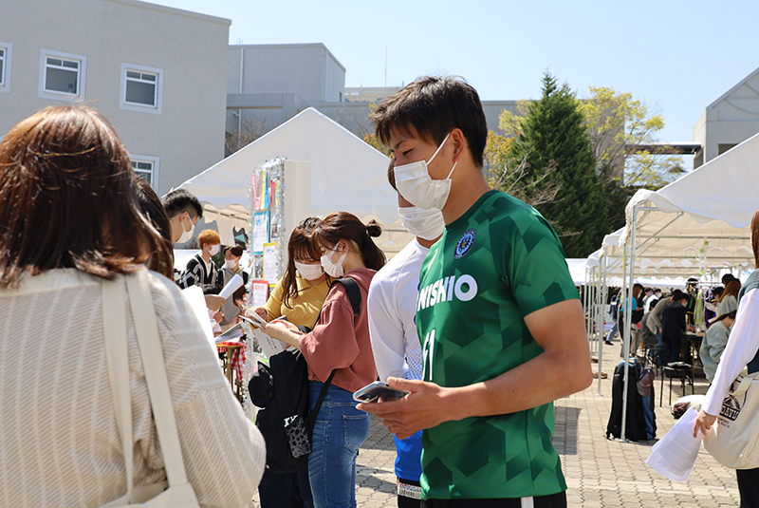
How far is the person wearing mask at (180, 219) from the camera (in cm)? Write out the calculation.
Edges: (182, 188), (182, 243)
Real size ≈ 34.5 cm
Size in pixels = 243 - 188 = 55 px
Focal length ≈ 670 px
Depth = focal length × real size / size in pixels = 670 × 34.5 / 55 = 420.3 cm
